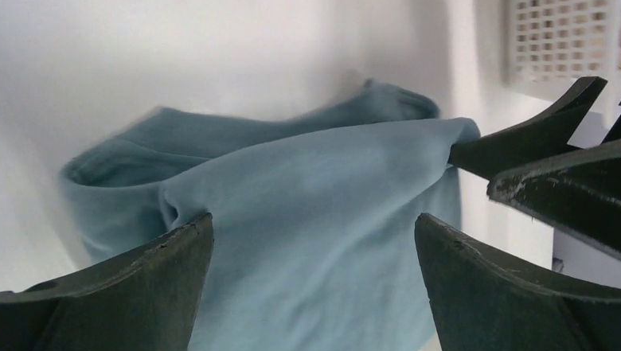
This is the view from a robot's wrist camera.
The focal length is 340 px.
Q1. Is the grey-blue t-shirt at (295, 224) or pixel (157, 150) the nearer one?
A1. Pixel (157, 150)

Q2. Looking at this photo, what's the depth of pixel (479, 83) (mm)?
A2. 359 mm

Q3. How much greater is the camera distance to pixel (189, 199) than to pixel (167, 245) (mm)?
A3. 52 mm

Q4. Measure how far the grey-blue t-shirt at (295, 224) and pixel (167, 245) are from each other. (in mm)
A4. 96 mm

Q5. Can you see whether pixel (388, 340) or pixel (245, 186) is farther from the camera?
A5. Pixel (388, 340)

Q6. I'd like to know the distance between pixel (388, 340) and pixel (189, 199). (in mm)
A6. 192 mm

